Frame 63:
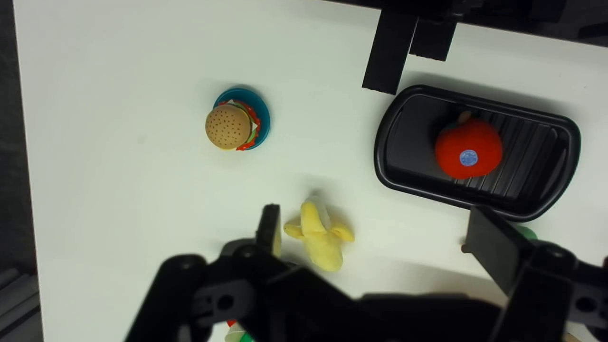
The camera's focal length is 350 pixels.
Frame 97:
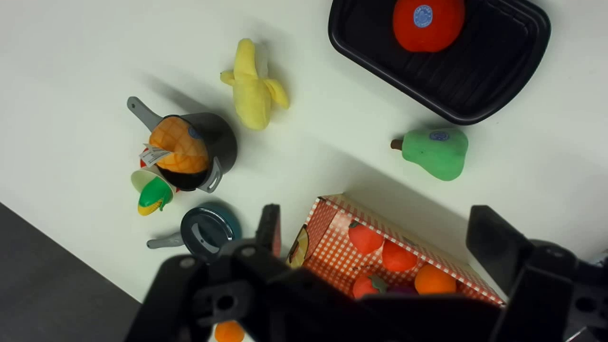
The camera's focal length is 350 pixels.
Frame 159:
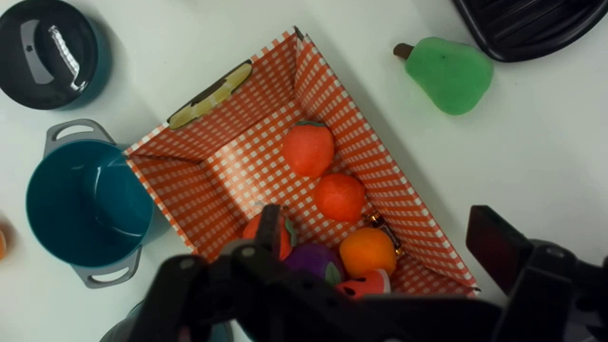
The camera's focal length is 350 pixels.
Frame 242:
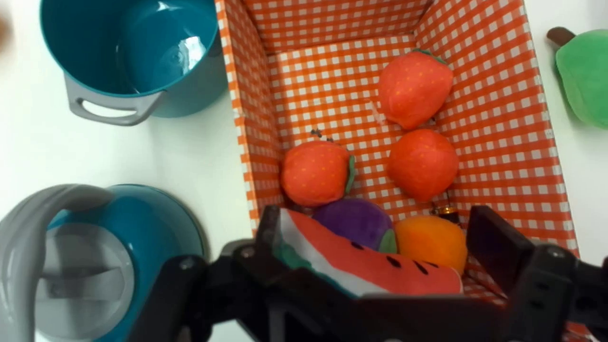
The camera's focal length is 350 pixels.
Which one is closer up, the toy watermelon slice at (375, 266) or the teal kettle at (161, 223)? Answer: The nearer one is the toy watermelon slice.
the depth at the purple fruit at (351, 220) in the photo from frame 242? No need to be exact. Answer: 0.23 metres or so.
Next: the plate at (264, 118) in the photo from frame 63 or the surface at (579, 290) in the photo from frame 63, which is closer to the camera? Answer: The surface at (579, 290) in the photo from frame 63, by the look of it.
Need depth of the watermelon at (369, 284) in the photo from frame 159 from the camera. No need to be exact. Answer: That's 0.29 metres.
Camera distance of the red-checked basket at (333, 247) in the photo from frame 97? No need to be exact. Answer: Depth: 0.57 metres.
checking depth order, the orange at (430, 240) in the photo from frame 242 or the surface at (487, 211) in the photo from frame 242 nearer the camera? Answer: The surface at (487, 211) in the photo from frame 242 is closer to the camera.
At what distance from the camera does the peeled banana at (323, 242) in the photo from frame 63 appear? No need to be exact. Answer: Roughly 0.53 metres from the viewpoint.
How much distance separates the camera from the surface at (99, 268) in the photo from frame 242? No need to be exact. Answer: It's roughly 0.21 metres from the lens.
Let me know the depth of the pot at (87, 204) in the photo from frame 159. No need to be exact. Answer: Looks like 0.37 metres.
